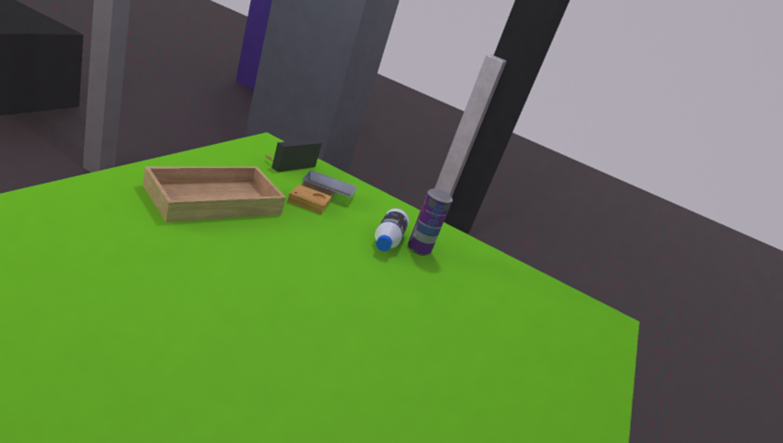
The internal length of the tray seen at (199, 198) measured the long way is 214 mm.
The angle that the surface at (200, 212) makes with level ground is 90°.
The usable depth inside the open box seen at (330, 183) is 24 mm.
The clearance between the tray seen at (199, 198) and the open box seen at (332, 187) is 97 mm.
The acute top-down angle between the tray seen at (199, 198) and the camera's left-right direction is 38°.
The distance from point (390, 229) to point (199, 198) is 368 mm.
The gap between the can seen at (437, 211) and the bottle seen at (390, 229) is 14 mm.
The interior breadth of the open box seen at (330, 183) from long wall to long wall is 64 mm.
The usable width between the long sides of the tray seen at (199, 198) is 119 mm.
